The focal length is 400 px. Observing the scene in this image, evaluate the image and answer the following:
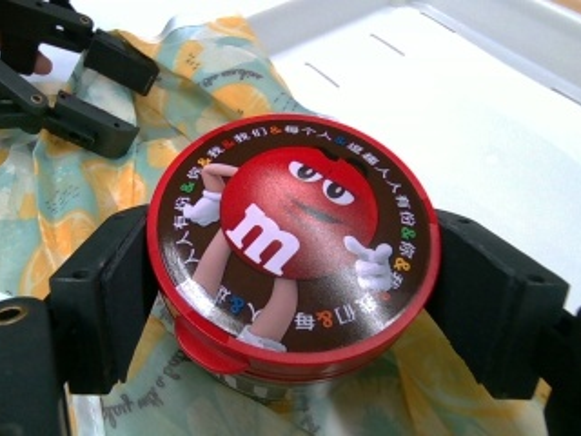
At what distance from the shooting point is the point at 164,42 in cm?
19.7

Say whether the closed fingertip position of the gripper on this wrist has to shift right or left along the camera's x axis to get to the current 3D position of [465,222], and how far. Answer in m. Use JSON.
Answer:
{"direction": "right", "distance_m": 0.043}

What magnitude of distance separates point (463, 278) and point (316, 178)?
39 mm

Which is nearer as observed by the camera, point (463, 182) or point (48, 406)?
point (48, 406)

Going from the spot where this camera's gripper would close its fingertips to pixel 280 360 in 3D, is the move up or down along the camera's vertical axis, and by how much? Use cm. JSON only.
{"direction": "down", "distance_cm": 2.0}

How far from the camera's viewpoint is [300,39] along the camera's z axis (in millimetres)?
289

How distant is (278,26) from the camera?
26.9 centimetres

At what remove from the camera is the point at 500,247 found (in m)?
0.085

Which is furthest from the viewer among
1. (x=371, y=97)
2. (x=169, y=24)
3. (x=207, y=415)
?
(x=371, y=97)

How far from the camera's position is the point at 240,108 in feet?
0.529

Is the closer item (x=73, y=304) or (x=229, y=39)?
(x=73, y=304)

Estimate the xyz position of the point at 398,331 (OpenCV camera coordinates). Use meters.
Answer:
(0.020, 0.022, 0.078)

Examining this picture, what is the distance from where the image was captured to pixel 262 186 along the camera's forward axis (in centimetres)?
9.2

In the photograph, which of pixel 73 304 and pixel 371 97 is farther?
pixel 371 97

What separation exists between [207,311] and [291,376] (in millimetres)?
21

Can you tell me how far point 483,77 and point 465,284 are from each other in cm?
24.3

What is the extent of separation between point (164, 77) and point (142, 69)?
0.021 meters

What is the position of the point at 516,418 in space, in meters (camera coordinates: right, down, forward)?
(0.063, 0.056, 0.116)

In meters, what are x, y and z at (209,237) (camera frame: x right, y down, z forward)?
(-0.018, 0.004, 0.084)

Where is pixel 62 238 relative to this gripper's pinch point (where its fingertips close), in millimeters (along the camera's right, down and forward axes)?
(-85, 2, 31)

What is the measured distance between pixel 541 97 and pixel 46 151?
298 mm

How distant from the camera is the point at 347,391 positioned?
16.0cm

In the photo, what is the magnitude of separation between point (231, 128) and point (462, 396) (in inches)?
4.25

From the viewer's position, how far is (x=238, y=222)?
8.7 centimetres

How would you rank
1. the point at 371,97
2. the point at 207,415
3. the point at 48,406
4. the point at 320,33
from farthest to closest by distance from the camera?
1. the point at 320,33
2. the point at 371,97
3. the point at 207,415
4. the point at 48,406

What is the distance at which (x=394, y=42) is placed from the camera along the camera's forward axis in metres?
0.300

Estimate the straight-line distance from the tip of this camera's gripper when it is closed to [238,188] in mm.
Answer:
27
